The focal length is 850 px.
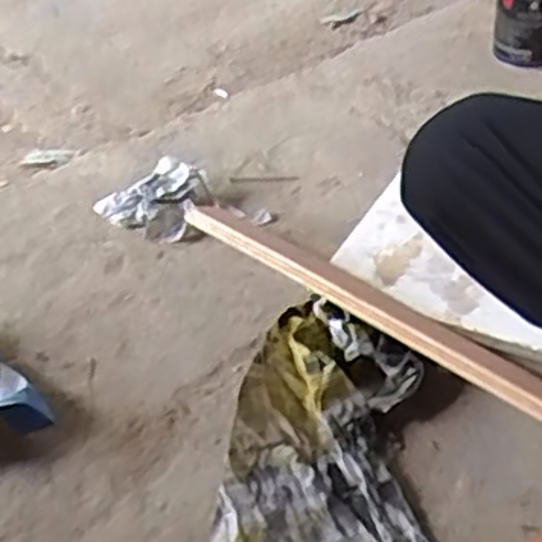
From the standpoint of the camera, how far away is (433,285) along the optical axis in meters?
0.866

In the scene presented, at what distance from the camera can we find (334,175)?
1.079 m

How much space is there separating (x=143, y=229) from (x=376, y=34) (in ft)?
2.271

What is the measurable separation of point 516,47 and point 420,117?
8.61 inches

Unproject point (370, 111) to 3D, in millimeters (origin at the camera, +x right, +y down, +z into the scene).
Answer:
(143, -228, 1201)

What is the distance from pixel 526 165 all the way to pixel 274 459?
1.040 feet

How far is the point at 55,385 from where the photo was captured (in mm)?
818

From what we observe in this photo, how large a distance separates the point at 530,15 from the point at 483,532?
840mm

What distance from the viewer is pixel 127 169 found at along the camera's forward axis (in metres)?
1.115

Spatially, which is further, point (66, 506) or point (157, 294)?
point (157, 294)

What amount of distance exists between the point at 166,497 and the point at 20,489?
0.124 metres

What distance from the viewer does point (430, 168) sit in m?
0.586

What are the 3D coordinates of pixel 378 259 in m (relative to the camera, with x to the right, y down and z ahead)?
(0.115, -0.012, 0.909)

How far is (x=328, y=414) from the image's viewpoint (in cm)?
72.1

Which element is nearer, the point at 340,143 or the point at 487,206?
the point at 487,206

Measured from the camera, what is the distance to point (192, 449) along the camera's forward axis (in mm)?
760

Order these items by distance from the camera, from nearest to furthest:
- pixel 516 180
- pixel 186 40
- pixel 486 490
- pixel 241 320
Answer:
pixel 516 180, pixel 486 490, pixel 241 320, pixel 186 40

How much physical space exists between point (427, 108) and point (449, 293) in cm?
44.0

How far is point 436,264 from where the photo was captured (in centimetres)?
88.7

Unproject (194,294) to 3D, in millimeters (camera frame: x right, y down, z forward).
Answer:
(-82, 25, 917)

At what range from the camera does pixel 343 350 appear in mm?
784

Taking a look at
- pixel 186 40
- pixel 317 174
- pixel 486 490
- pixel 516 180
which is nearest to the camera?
pixel 516 180

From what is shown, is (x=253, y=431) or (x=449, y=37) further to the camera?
(x=449, y=37)
